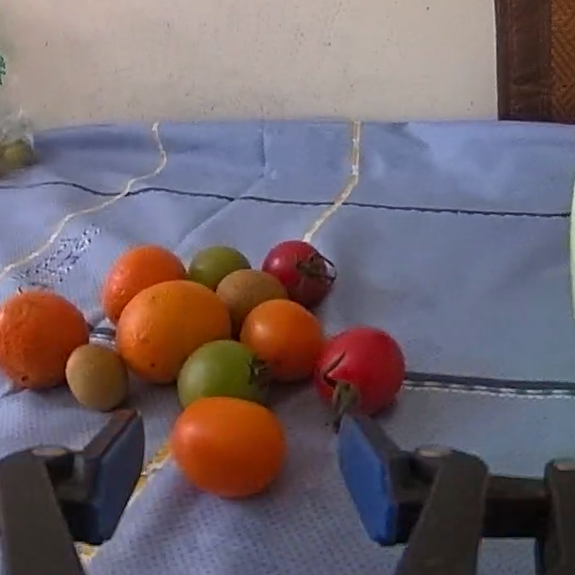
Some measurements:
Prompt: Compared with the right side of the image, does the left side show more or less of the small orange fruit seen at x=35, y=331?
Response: more

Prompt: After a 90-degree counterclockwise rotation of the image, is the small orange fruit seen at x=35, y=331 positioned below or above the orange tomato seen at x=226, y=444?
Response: below

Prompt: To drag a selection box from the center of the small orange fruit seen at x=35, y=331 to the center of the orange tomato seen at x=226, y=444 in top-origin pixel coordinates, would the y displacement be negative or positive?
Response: positive

